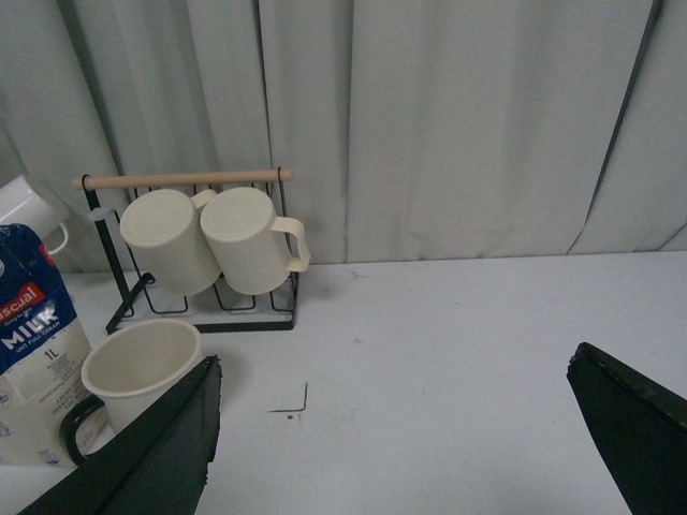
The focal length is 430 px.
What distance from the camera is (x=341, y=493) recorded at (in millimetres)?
338

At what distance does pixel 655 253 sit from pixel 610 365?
0.70 meters

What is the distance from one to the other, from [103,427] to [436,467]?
0.30 metres

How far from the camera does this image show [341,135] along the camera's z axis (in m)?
0.52

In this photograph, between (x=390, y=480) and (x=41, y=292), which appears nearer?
(x=41, y=292)

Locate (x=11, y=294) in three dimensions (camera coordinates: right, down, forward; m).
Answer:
(-0.227, 0.022, 0.289)

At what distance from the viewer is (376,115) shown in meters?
0.50

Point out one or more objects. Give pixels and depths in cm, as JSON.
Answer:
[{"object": "cup", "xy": [141, 371], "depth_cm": 39.4}]

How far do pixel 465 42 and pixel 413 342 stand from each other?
1.110 feet

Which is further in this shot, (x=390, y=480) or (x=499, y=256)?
(x=499, y=256)

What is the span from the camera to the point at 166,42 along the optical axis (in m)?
0.45

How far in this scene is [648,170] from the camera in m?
0.55

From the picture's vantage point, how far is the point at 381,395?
423 mm

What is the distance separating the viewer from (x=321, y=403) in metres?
0.42

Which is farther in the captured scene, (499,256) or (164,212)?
(499,256)

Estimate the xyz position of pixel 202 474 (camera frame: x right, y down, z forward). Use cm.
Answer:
(-2.9, 4.4, 8.8)

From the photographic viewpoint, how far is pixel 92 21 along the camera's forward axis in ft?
1.47

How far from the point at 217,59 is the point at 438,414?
0.42 metres
